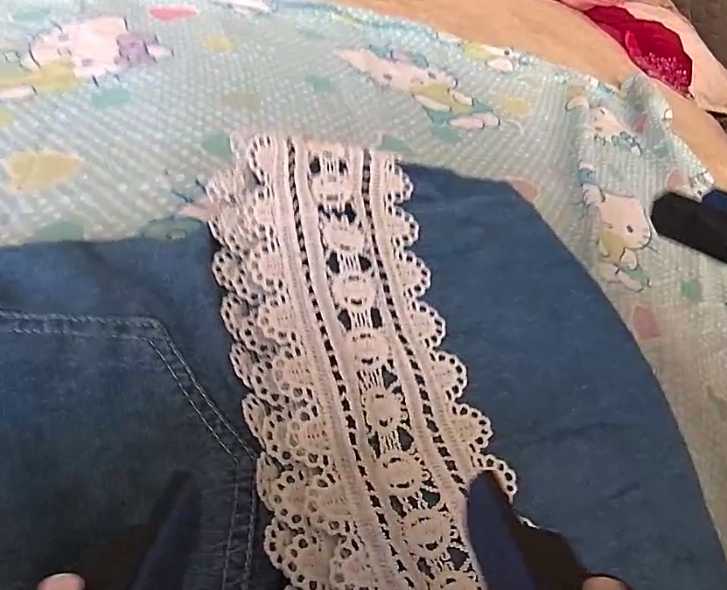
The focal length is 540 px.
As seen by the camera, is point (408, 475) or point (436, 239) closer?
point (408, 475)

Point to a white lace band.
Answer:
(356, 408)

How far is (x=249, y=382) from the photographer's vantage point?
15.4 centimetres

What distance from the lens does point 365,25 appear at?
0.409 metres

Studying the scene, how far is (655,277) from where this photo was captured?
329 millimetres

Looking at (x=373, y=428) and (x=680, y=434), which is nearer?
(x=373, y=428)

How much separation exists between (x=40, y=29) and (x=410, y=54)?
10.79 inches

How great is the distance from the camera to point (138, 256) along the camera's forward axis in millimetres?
169

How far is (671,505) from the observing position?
17.9cm

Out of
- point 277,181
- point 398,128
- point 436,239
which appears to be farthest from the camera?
point 398,128

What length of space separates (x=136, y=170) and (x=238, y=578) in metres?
0.173

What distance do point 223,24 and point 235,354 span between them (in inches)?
10.77

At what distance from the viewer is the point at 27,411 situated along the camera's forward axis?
119mm

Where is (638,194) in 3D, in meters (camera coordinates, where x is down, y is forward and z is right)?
(-0.087, 0.398, 0.225)

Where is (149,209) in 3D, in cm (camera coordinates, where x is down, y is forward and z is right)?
(-3.6, 20.6, -8.6)

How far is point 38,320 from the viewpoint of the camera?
13.6 cm

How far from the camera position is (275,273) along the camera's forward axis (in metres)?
0.171

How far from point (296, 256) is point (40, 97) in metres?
0.179
